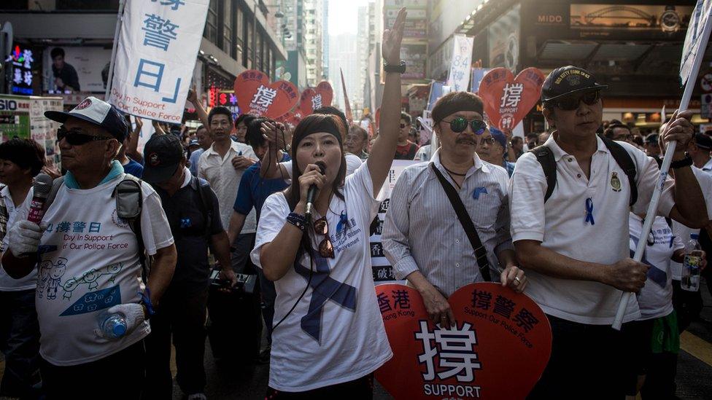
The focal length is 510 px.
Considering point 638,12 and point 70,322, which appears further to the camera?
point 638,12

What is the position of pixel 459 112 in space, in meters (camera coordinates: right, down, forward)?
(0.63, -0.53, 3.07)

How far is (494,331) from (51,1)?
2442 cm

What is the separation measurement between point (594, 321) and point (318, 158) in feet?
5.03

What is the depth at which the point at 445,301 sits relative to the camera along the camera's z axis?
9.05ft

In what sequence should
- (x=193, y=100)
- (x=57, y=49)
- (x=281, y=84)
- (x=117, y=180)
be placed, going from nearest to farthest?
(x=117, y=180), (x=193, y=100), (x=281, y=84), (x=57, y=49)

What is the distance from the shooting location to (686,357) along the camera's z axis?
4.98 m

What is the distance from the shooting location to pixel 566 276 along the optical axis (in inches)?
92.0

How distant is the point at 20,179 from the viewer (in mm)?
4062

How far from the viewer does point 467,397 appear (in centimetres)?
270

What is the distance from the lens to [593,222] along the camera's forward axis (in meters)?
2.42

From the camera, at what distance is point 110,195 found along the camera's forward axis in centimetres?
260

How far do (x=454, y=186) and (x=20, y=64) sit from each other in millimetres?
19303

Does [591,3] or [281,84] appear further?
[591,3]

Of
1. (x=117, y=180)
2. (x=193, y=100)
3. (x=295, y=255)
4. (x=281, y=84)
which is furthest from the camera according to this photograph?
(x=281, y=84)

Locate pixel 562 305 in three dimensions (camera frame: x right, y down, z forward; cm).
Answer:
(101, 52, 248)

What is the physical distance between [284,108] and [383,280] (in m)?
5.99

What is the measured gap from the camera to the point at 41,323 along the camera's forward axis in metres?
2.54

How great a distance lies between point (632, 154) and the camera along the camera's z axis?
8.45 feet

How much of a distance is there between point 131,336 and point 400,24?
216cm

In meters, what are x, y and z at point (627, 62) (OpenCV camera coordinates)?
(11.51, -5.84, 21.52)

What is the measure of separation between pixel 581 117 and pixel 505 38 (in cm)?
2212
